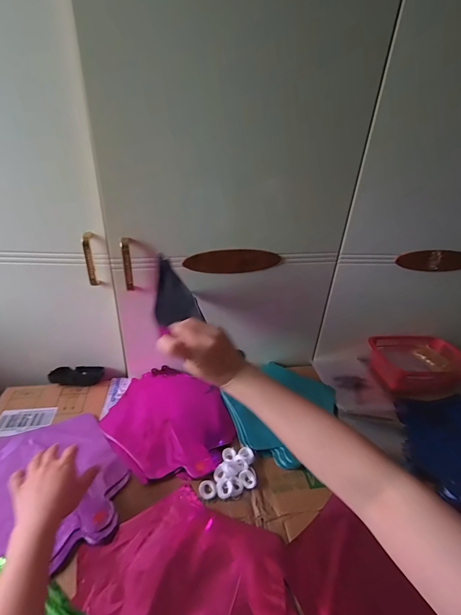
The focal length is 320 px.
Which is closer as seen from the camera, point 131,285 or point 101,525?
point 101,525

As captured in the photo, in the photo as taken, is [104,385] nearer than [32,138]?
Yes

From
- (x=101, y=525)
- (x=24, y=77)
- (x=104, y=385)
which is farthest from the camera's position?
(x=24, y=77)

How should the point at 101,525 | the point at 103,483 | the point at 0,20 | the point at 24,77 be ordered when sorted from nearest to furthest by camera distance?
the point at 101,525 → the point at 103,483 → the point at 0,20 → the point at 24,77

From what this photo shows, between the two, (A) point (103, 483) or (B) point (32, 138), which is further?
(B) point (32, 138)

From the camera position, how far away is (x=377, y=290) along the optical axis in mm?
1161

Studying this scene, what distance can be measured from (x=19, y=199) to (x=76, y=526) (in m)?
0.948

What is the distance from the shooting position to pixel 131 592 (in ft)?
1.302

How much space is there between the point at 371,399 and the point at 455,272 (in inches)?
16.37

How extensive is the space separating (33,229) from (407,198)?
136.9 centimetres

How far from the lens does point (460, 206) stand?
40.31 inches

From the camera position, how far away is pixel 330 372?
0.798 metres

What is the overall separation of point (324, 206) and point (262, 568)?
0.628 meters

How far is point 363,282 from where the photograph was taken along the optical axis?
120.5 cm

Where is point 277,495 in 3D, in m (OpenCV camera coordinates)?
(0.078, 0.310, 0.521)

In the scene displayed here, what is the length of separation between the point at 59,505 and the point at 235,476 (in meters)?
0.267

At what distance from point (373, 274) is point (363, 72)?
729 millimetres

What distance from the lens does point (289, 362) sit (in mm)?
888

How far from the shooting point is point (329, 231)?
0.682 m

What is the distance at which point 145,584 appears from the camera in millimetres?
404

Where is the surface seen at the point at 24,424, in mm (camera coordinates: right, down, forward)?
(-396, 225, 608)

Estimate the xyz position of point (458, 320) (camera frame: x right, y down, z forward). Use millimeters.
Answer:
(681, 40, 942)

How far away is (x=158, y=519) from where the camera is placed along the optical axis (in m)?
0.474
